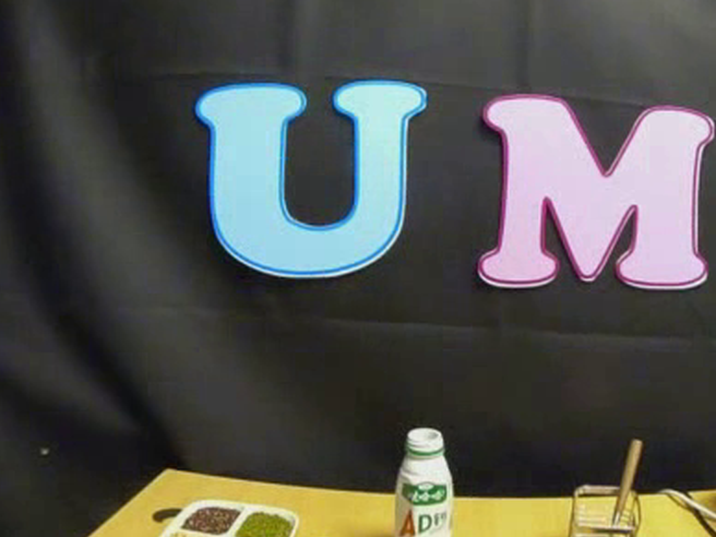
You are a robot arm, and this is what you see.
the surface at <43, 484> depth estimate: 85.3 centimeters
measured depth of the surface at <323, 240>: 82.4 centimeters
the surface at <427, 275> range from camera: 82.7 centimeters
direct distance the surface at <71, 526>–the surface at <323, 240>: 72.0 centimeters
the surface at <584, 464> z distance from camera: 80.3 centimeters
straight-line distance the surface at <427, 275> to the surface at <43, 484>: 76.5 centimeters
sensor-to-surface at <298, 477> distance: 86.4 centimeters
